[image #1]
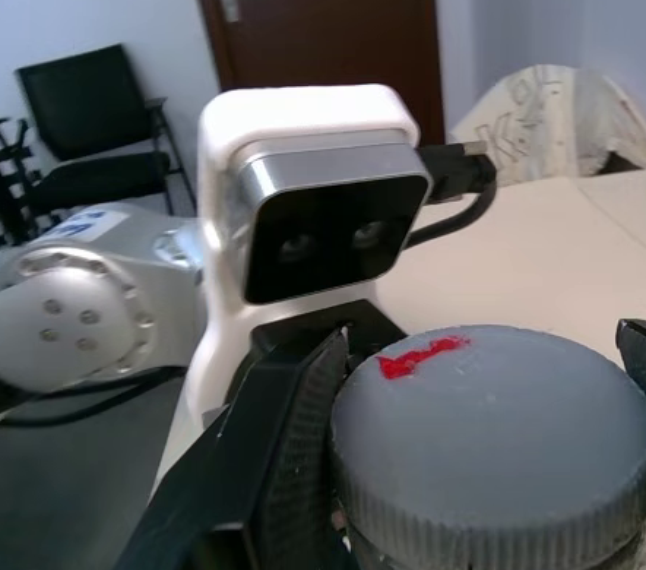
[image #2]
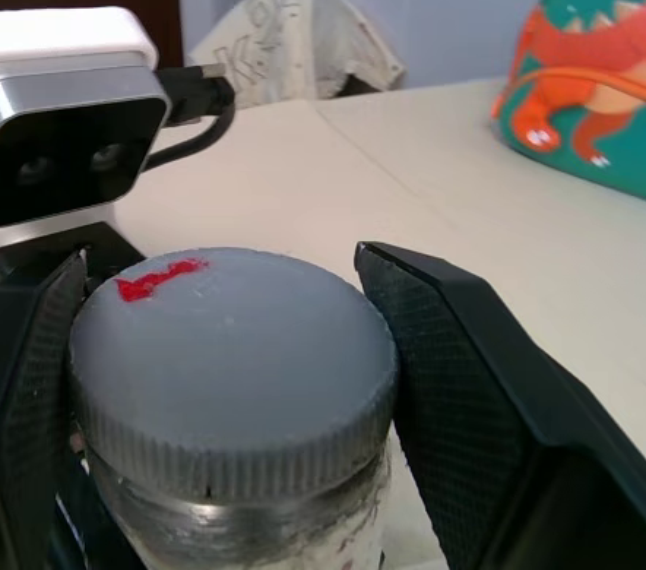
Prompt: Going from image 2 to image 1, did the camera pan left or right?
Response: left

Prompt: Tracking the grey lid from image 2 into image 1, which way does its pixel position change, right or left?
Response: right

